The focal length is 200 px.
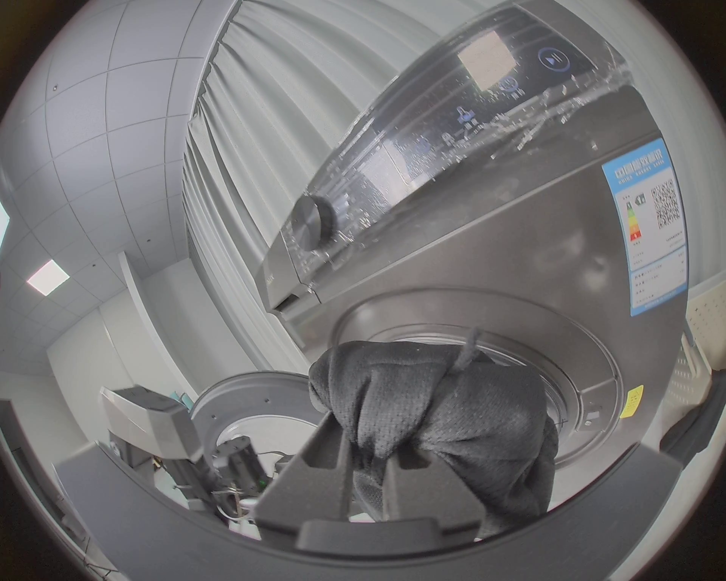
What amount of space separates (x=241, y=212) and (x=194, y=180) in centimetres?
72.1

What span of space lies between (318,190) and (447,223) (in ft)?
0.435

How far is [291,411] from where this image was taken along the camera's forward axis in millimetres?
331

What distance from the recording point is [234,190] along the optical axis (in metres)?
1.131

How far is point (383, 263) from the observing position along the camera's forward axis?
18.1cm

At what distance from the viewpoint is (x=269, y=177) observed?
3.008 ft

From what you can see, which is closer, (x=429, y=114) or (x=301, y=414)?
(x=429, y=114)

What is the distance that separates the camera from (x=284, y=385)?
33.3cm

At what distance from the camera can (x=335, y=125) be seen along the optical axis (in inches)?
24.08

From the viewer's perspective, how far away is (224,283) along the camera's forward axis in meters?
1.698

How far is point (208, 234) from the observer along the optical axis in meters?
1.448

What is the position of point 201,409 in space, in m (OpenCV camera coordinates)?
(-0.331, 0.245, 0.288)

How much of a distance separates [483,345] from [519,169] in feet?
0.502

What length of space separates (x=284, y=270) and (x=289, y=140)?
838mm

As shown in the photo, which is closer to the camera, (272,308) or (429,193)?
(429,193)

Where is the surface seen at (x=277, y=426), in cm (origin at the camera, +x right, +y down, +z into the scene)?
(-17.1, 27.3, 32.3)

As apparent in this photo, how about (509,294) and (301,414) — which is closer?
(509,294)

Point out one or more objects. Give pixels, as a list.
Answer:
- ceiling panel (46,278)
